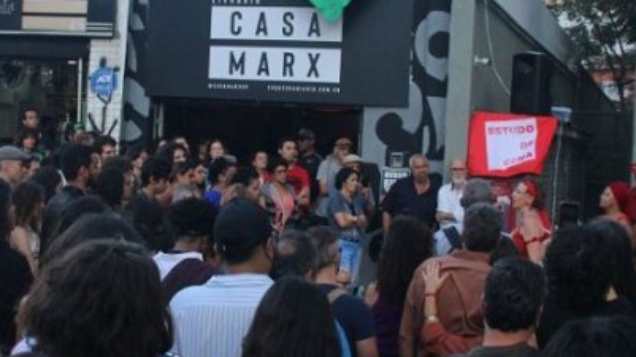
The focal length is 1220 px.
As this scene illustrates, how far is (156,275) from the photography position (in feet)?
11.6

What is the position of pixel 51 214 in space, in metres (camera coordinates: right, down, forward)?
(-1.57, 0.21, 7.11)

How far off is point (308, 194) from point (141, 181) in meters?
3.72

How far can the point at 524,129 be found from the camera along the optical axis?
15195mm

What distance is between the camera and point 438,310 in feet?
19.4

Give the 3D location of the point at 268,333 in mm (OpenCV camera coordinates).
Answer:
(-168, 531, 4150)

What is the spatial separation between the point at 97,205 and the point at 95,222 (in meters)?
1.14

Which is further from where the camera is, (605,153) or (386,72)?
(605,153)

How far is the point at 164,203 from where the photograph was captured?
9335 mm

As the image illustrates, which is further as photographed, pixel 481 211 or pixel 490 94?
pixel 490 94

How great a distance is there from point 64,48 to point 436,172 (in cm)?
561

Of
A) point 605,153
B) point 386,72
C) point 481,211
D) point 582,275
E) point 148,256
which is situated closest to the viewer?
point 148,256

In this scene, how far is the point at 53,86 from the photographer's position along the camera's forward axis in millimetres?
22247

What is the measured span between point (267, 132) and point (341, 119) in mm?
1230

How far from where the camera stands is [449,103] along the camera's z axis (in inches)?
633

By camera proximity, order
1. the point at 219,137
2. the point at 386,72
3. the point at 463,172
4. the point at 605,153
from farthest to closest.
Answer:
the point at 605,153, the point at 219,137, the point at 386,72, the point at 463,172

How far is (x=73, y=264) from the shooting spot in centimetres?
348

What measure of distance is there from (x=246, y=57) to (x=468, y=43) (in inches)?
118

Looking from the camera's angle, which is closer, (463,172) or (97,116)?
(463,172)

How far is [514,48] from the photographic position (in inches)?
772

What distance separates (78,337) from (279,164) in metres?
10.3

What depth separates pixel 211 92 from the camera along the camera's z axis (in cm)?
1678

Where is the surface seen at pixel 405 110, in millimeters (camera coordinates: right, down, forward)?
(1163, -909, 16361)
